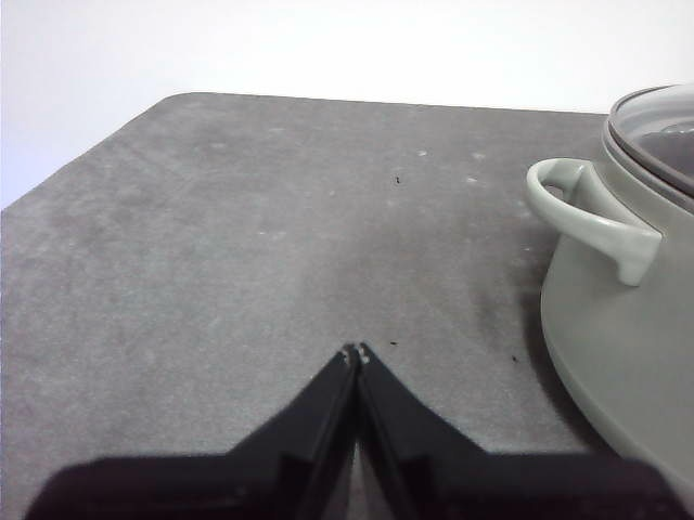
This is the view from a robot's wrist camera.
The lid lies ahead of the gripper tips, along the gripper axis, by 0.171 meters.
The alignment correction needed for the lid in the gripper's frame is 0.166 meters right and 0.048 meters up.
